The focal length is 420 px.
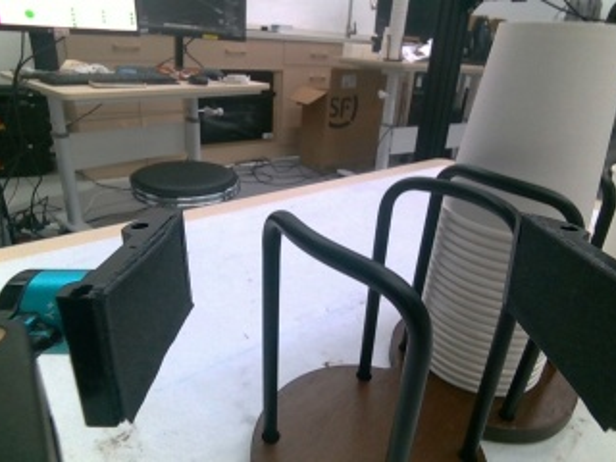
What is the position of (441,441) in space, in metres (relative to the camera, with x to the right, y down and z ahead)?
(0.064, 0.100, 0.197)

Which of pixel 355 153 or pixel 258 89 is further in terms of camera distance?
pixel 355 153

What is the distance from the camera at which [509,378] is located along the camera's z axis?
21.6 centimetres

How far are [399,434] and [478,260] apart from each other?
0.111 m

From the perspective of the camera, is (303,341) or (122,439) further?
(303,341)

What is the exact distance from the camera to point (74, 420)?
0.211 m

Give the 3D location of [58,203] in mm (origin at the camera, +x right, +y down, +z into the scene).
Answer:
(-1174, -132, 1963)

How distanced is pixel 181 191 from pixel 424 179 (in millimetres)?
1051

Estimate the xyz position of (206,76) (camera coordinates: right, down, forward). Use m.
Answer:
(-0.411, -0.630, 1.697)

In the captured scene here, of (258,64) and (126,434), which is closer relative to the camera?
(126,434)

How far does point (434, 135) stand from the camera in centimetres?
148.1

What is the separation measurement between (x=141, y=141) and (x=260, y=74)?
3.727 ft

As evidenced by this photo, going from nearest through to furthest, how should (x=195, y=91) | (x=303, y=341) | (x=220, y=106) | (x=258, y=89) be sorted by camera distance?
(x=303, y=341) → (x=195, y=91) → (x=258, y=89) → (x=220, y=106)

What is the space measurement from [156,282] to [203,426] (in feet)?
0.530

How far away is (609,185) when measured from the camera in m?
0.213

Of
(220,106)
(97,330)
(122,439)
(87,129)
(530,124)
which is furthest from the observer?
(220,106)

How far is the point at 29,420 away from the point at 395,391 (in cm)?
20.8

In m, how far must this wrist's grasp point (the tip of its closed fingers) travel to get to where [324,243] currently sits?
0.007

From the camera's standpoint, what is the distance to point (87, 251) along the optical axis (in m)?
0.373

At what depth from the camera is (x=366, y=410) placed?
0.212 metres

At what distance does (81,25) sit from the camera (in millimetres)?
1472

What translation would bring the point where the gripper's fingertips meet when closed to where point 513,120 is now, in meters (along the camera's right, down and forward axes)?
(0.078, -0.055, 0.066)

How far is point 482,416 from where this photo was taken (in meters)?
0.179

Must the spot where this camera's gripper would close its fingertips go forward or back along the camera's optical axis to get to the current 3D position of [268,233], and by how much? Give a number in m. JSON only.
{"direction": "forward", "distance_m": 0.030}

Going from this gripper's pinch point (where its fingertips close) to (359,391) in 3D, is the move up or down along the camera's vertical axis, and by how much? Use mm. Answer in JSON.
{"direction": "down", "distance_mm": 79}

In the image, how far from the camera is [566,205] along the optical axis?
16.5cm
